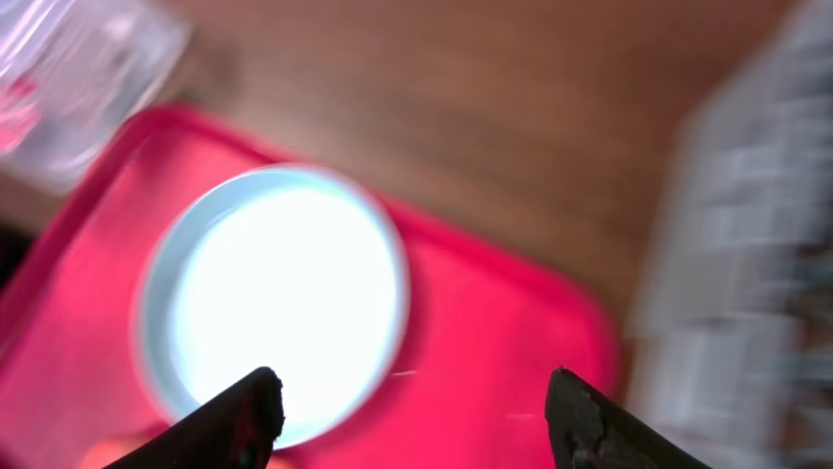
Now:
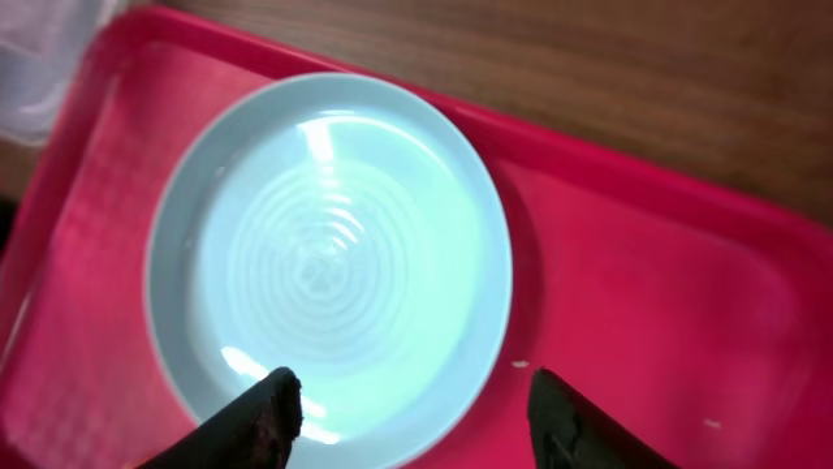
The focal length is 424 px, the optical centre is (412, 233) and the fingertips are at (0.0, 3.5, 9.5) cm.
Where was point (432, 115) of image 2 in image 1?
[369, 203]
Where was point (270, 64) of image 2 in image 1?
[257, 156]
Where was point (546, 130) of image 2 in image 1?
[439, 218]
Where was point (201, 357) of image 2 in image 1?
[174, 364]
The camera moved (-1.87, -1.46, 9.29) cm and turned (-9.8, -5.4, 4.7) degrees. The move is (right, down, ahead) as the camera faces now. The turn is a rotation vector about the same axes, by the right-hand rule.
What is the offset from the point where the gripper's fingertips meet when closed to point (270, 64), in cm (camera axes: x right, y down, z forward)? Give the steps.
Same point in image 1: (257, 156)
Lens distortion: small
Without the rotation = (257, 156) rotated by (9.8, 5.4, -4.7) degrees = (286, 93)
Shift in y = 93 − 64 = 29 px
Pixels from centre = 93 − 233 = -140 px
Depth = (focal length × move down − pixels from centre × move ahead) / shift = (424 × (-1.46) − (-140) × 9.29) / 29 = (-619.04 − (-1300.6)) / 29 = 681.56 / 29 = 23.5 cm
Right of the camera = (x − centre x) × depth / focal length = (270 − 412) × 23.5 / 424 = -7.9 cm
Down from the camera = (y − centre y) × depth / focal length = (64 − 233) × 23.5 / 424 = -9.4 cm
From the fingertips = (right, down, depth) − fingertips = (-7.9, -9.4, 23.5) − (0.0, 3.5, 9.5) = (-7.9, -12.9, 14.0) cm
Between the fingers? no
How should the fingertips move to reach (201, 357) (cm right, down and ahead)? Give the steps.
Same point in image 1: (174, 364)
Lens distortion: small
Without the rotation = (174, 364) rotated by (9.8, 5.4, -4.7) degrees = (240, 300)
Shift in y = 300 − 357 = -57 px
Pixels from centre = 300 − 233 = 67 px
Depth = (focal length × move down − pixels from centre × move ahead) / shift = (424 × (-1.46) − 67 × 9.29) / (-57) = (-619.04 − 622.43) / (-57) = -1241.47 / (-57) = 21.8 cm
Right of the camera ≈ -11.0 cm
Down from the camera ≈ 6.4 cm
From the fingertips = (right, down, depth) − fingertips = (-11.0, 6.4, 21.8) − (0.0, 3.5, 9.5) = (-11.0, 2.9, 12.3) cm
Between the fingers? no
